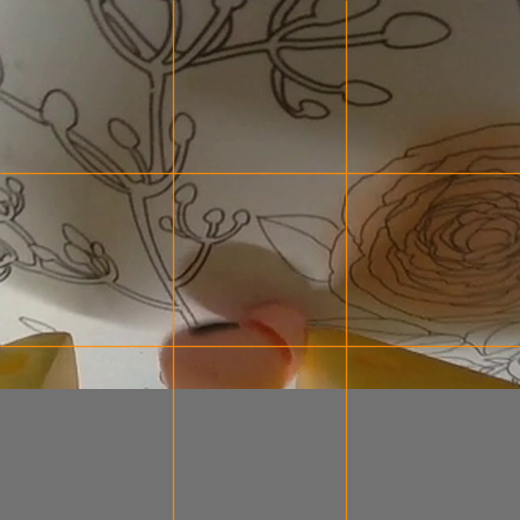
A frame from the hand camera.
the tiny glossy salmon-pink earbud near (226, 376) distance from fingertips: 1.0 centimeters
